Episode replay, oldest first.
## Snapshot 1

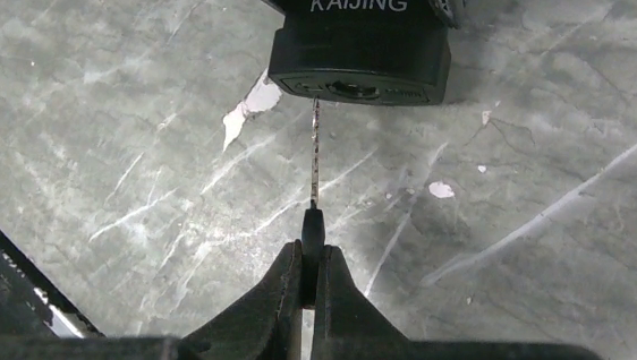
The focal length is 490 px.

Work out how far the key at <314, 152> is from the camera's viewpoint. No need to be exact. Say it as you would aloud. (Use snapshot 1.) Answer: one hundred eighty-six millimetres
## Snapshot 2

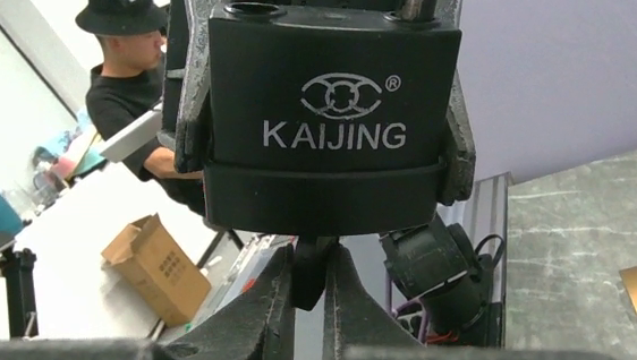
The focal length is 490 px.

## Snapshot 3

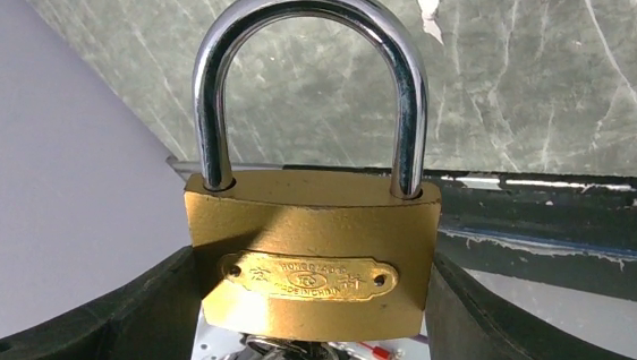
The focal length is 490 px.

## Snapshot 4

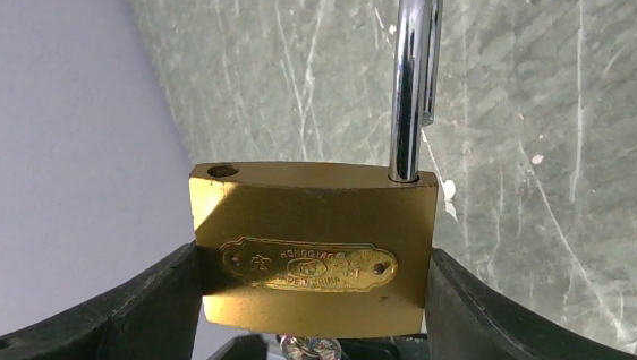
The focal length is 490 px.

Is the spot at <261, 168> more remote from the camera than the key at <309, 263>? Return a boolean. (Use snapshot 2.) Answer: false
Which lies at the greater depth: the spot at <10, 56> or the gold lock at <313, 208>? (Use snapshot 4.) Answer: the spot at <10, 56>
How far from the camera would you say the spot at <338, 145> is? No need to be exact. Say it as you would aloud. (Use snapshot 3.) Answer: four hundred twenty-two millimetres
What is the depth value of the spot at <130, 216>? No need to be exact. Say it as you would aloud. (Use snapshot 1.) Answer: two hundred twenty millimetres
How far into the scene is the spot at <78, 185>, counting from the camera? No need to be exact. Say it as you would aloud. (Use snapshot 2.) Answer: two thousand six hundred thirty-six millimetres
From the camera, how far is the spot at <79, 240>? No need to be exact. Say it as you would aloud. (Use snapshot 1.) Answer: two hundred thirty-one millimetres
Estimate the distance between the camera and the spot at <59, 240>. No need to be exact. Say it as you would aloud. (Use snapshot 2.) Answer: two thousand four hundred forty-six millimetres
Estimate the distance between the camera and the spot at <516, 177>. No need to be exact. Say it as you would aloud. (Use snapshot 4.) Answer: three hundred nineteen millimetres
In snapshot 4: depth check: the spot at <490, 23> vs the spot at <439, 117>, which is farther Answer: the spot at <439, 117>
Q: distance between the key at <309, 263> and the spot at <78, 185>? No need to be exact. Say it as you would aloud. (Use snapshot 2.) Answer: two thousand eight hundred seven millimetres
